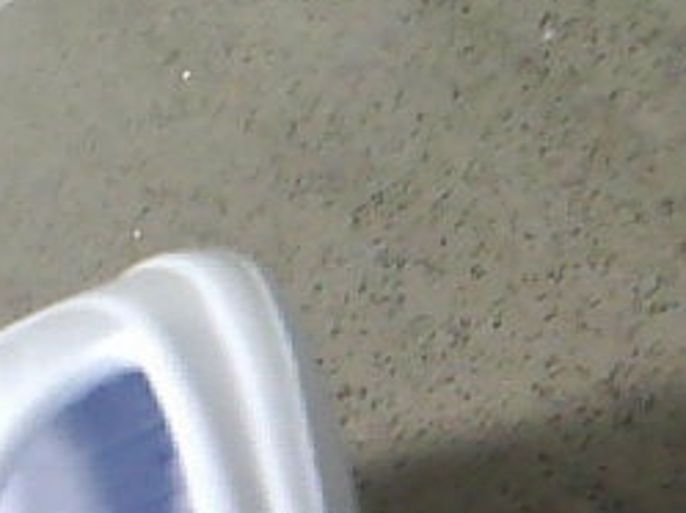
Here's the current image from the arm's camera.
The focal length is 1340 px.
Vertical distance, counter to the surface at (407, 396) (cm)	0.0
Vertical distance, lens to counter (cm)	24.8
